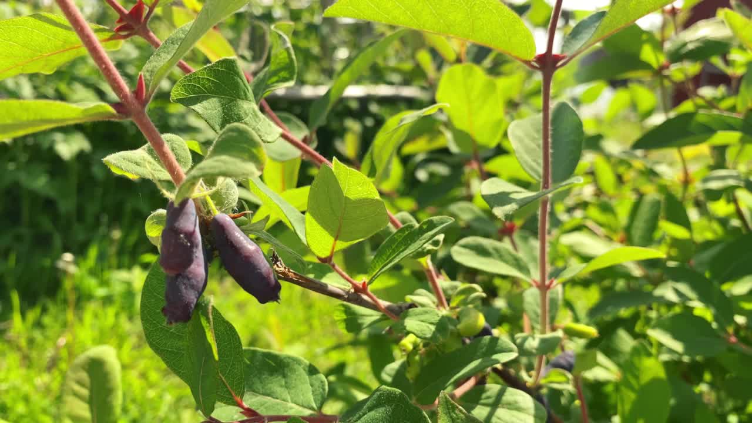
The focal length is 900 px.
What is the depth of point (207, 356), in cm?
22.2
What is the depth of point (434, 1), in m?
0.234
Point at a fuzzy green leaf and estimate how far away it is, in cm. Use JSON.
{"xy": [223, 98], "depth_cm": 22.0}
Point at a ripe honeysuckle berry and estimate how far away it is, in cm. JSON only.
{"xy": [244, 260], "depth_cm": 19.8}
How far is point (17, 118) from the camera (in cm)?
18.3
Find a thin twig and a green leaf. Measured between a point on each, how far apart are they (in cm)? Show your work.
Thin twig: pixel (332, 289), depth ≈ 23.8 cm
Green leaf: pixel (195, 346), depth ≈ 22.1 cm
Difference in the image plane ≈ 3.5 cm
Depth difference = 23.8 − 22.1 = 1.7 cm
Straight-line distance = √(difference in the image plane² + depth difference²) = √(3.5² + 1.7²) = 3.9 cm
